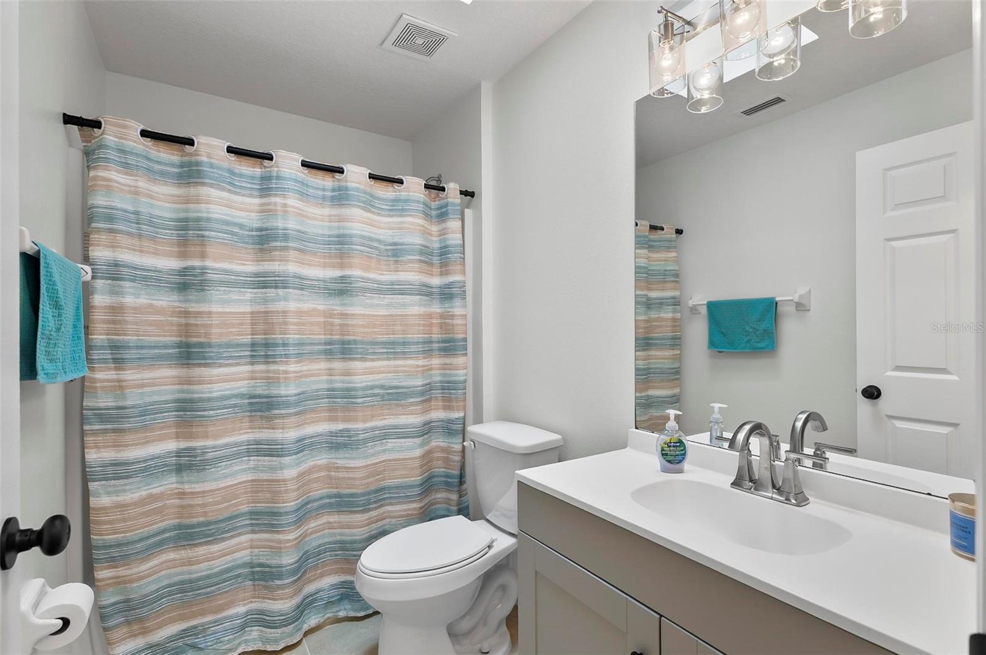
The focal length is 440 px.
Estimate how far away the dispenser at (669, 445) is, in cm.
122.2
